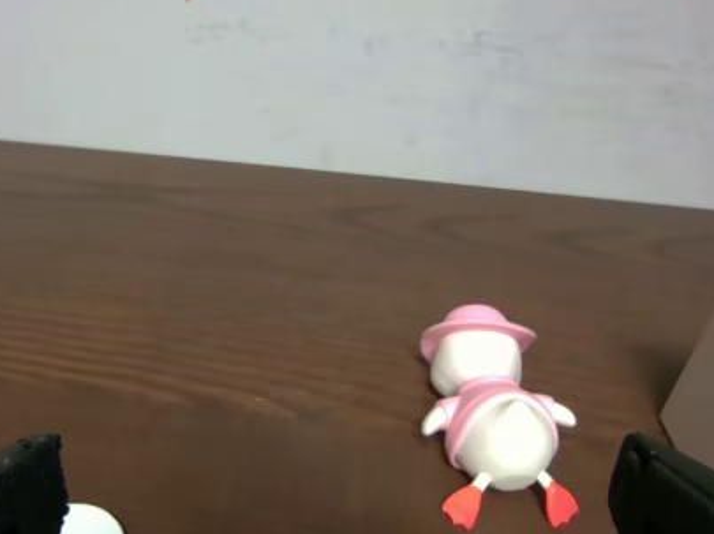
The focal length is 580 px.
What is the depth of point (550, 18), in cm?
50.8
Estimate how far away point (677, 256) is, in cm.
51.0
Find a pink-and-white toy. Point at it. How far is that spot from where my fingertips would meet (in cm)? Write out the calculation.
Where the fingertips would meet: at (326, 464), depth ≈ 9.5 cm
Pink-and-white toy: at (496, 420), depth ≈ 27.1 cm
Ahead = object depth - fingertip depth = 27.1 - 9.5 = 17.6 cm
Right of the fingertips ≈ 7.9 cm
Down from the fingertips ≈ 4.1 cm
Straight-line distance = √(ahead² + right² + down²) = √(17.6² + 7.9² + 4.1²) = 19.7 cm
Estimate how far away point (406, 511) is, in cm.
27.5
